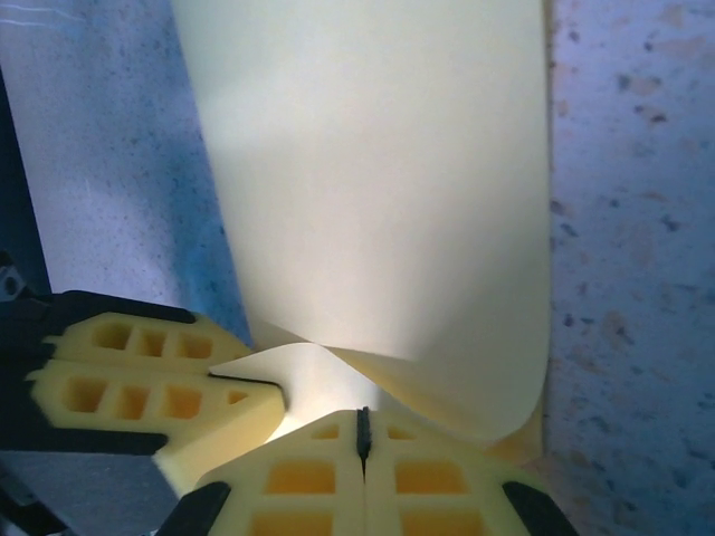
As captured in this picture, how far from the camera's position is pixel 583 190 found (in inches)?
2.45

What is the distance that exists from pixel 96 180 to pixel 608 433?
11.95 inches

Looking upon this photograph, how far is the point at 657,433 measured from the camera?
0.201 feet

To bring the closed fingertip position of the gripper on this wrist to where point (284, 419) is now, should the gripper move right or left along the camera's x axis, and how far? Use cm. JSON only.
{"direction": "left", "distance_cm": 2.5}

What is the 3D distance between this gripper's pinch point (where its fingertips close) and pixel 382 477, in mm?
30

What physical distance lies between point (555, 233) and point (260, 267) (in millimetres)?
94

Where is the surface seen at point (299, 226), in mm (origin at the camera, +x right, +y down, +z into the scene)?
(-16, -12, 118)

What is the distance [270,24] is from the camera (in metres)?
0.11

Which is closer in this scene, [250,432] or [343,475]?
[343,475]

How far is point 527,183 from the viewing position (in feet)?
0.22

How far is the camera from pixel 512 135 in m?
0.07

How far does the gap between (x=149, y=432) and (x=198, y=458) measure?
0.046 ft

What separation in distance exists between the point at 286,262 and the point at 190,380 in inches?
1.66

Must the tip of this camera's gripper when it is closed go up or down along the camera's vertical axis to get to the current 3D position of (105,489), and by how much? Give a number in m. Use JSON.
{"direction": "down", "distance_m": 0.019}

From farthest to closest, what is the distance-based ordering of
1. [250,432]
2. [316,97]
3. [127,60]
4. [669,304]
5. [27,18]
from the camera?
[27,18], [127,60], [250,432], [316,97], [669,304]

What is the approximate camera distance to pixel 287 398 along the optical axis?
0.13 metres

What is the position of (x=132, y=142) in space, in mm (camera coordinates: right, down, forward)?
(-108, -62, 207)

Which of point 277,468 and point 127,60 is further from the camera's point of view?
point 127,60

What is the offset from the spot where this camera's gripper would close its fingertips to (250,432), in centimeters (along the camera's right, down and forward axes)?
(-3.2, 1.1, 3.2)

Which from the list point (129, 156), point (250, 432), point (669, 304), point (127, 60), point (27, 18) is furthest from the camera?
point (27, 18)

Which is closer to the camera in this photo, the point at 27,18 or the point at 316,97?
the point at 316,97

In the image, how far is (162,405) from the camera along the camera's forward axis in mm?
114

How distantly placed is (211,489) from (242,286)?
0.309 ft

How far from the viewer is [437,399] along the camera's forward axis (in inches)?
3.62

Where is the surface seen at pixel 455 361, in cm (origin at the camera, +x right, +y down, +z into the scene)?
(1.9, 1.7, 8.6)

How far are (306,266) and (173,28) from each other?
0.334 ft

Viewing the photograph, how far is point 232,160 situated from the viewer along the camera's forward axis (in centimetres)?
13.7
